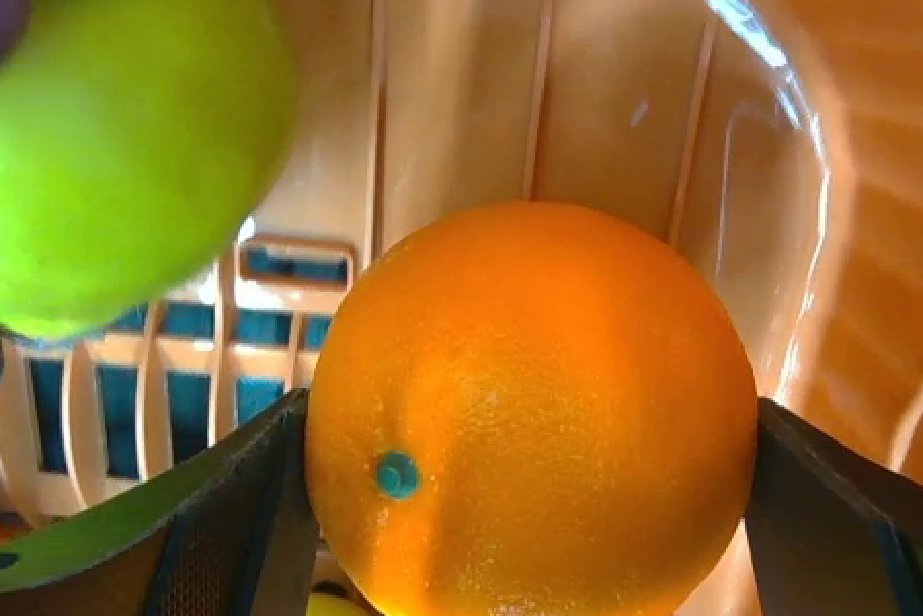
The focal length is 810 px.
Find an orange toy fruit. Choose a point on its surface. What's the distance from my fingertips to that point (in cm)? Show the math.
Where the fingertips would meet: at (535, 413), depth ~ 14.9 cm
Orange toy fruit: at (532, 428), depth ~ 11.0 cm
Forward = object depth - fingertip depth = 11.0 - 14.9 = -3.9 cm
Right of the fingertips ~ 0.0 cm
Down from the fingertips ~ -0.3 cm
Distance = sqrt(forward**2 + right**2 + down**2) = sqrt((-3.9)**2 + 0.0**2 + (-0.3)**2) = 3.9 cm
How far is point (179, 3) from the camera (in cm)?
11.1
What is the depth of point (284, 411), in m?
0.122
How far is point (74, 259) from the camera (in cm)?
11.0
